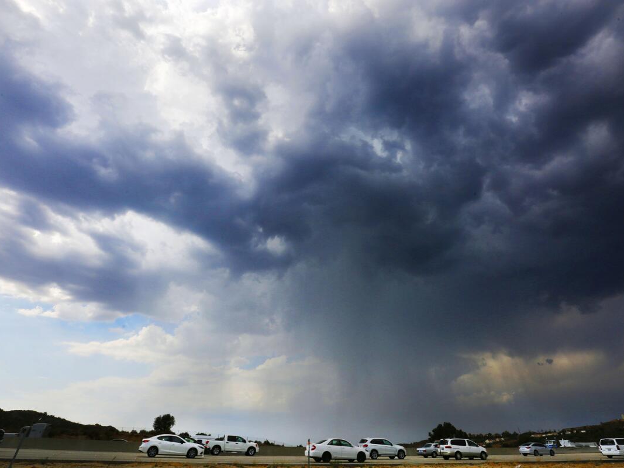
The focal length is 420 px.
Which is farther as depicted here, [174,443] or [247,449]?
[247,449]

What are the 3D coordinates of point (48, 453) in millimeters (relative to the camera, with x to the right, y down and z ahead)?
(-22407, 18704, 36515)

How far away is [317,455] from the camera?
34288 mm

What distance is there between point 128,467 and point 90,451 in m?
20.4

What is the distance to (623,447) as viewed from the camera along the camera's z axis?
1644 inches

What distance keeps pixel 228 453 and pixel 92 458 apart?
684 inches

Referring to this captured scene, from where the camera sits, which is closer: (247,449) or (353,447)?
(353,447)

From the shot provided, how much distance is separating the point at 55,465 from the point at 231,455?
21.0 metres

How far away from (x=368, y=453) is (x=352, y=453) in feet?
11.2

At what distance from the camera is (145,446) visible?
1374 inches

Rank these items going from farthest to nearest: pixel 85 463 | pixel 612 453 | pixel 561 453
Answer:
pixel 561 453, pixel 612 453, pixel 85 463

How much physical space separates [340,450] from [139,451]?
2057 cm

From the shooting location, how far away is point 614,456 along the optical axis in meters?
43.3

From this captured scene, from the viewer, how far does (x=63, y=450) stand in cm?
4035

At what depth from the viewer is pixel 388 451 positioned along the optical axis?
40271 mm

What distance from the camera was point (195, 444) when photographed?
1427 inches

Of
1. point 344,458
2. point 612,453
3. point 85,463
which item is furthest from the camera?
point 612,453

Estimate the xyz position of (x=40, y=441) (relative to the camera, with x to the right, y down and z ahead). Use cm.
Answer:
(-2498, 1905, 3940)

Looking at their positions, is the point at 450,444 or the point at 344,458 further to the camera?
the point at 450,444

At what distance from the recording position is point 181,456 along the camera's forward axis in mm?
37018

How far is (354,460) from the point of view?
36455 millimetres

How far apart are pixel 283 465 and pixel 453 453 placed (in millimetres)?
22168

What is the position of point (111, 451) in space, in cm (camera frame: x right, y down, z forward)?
(-1983, 2150, 4232)
